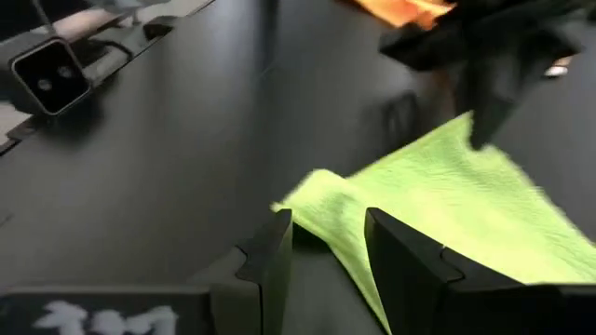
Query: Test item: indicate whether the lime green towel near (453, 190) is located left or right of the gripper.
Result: Looks like right.
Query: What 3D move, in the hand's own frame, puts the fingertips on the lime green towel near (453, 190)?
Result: It's 8.9cm right, 2.5cm down and 8.0cm forward in the gripper's frame.
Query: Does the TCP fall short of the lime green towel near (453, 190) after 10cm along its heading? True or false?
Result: false
